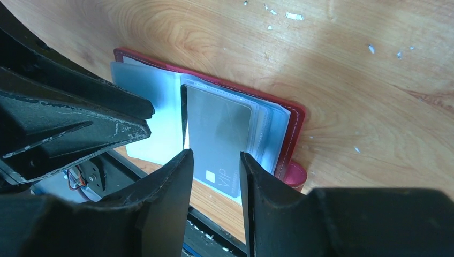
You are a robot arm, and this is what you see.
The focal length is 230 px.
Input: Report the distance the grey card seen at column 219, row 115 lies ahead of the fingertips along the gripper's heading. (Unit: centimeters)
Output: Looks like 2.1 centimeters.
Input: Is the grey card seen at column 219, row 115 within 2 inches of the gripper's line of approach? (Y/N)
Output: Y
